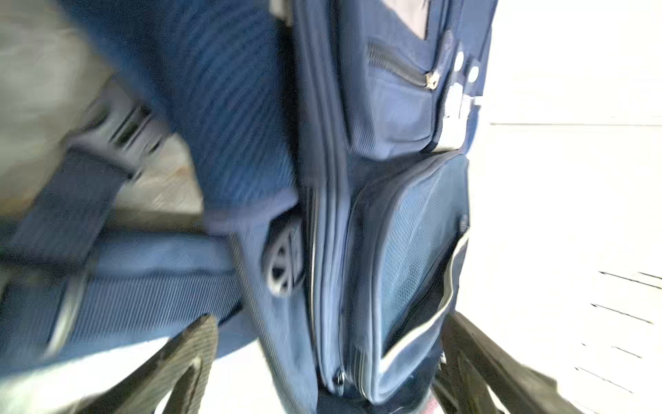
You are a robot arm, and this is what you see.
Between the surface at (x=563, y=130) and the surface at (x=582, y=52), what's closest to the camera?
A. the surface at (x=563, y=130)
B. the surface at (x=582, y=52)
B. the surface at (x=582, y=52)
Report the depth value at the surface at (x=539, y=48).
A. 180mm
B. 855mm
C. 393mm
C. 393mm
How far is the surface at (x=107, y=319) from where the picture was taken?
A. 51mm
B. 104mm
C. 73mm
B. 104mm
From where the camera is, is the surface at (x=444, y=112) the more distant one compared to the surface at (x=492, y=208)?
A. No
B. Yes
A. No
is the surface at (x=558, y=294) closer than 1000mm to the camera
A. Yes
B. No
A. Yes
How far apart, point to point, are the surface at (x=492, y=208) and the surface at (x=444, y=112)?
A. 686mm
B. 1200mm
A. 686mm
